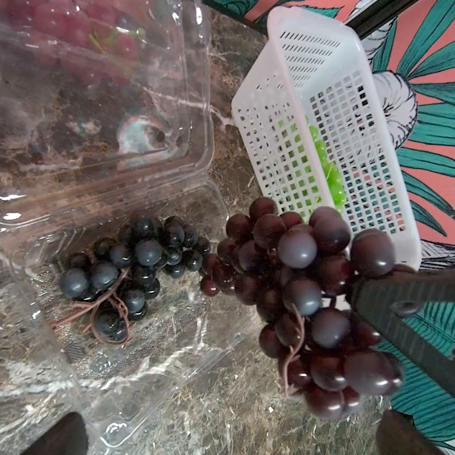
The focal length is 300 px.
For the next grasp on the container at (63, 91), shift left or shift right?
Left, judging by the image.

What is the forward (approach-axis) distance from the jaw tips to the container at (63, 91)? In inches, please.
Approx. 8.3 in.

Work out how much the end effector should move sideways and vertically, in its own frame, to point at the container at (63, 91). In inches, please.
The gripper should go 5.3 in to the left and 3.6 in up.

